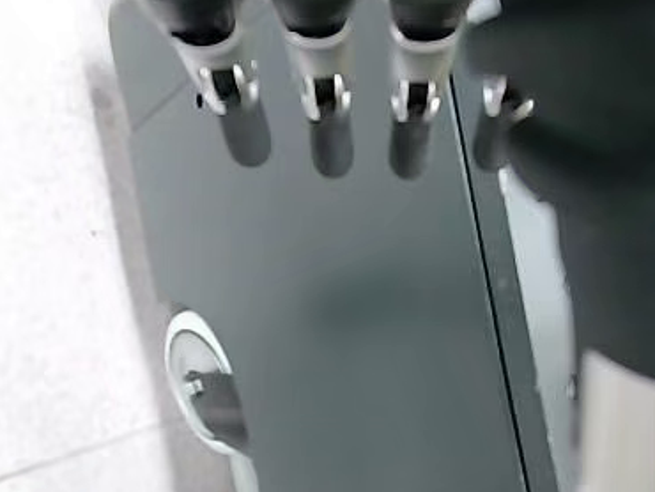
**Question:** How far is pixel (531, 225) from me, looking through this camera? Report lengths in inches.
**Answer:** 10.2 inches

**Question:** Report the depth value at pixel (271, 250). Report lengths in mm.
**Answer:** 393 millimeters

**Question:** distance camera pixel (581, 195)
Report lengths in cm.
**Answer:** 5.9 centimeters

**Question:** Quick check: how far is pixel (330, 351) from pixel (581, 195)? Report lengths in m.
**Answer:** 0.295 meters

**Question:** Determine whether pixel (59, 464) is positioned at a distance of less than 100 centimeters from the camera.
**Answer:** yes

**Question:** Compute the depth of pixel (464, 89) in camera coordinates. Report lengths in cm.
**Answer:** 26.5 centimeters

